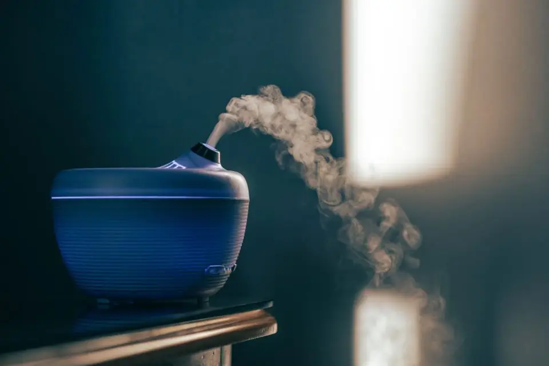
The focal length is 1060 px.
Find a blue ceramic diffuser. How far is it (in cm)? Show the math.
Pixel: (151, 227)
Opposite edges: (56, 236), (247, 217)
Span in pixels = sqrt((247 - 56)**2 + (236 - 217)**2) = 192 px
True span ~ 17.0 cm
Depth = focal length * true span / span in pixels = 1060 * 17.0 / 192 = 93.9 cm
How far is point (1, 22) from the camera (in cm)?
111.9
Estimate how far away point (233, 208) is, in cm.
97.4
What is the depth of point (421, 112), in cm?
116.2
